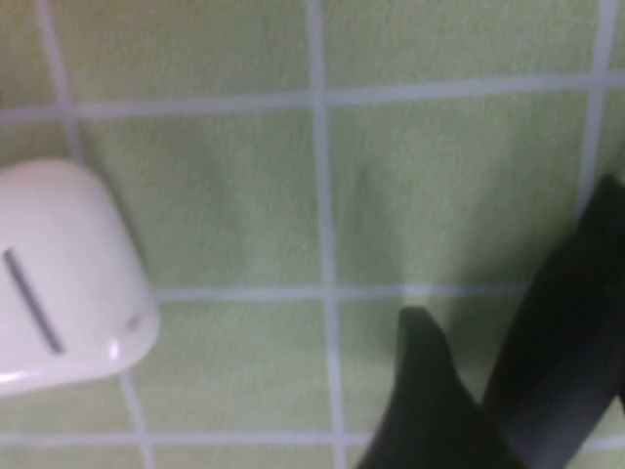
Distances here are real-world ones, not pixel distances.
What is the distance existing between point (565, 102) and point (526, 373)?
0.050m

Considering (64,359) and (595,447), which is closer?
(64,359)

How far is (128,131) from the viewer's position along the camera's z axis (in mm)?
113

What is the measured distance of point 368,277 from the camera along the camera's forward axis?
123 mm

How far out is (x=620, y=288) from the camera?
105 millimetres

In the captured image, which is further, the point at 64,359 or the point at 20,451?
the point at 20,451

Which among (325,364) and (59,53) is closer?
(59,53)

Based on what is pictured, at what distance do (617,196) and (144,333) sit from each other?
93 millimetres

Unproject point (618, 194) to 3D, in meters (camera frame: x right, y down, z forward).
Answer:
(0.058, -0.008, 0.109)

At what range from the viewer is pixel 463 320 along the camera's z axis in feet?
0.411

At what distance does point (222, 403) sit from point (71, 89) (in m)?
0.076

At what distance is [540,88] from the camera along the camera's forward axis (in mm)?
105

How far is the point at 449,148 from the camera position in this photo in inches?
4.35

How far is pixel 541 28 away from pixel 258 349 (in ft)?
0.278

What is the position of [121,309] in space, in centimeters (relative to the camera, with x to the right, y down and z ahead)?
(-3.4, 1.3, 11.0)

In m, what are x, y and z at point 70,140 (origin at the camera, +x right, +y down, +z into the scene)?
(-0.045, -0.020, 0.115)

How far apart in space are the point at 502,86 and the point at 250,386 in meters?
0.084

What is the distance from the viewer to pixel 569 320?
0.108 m

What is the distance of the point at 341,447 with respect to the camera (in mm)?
142

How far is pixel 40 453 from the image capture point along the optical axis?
149mm

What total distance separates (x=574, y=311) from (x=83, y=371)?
0.304 feet
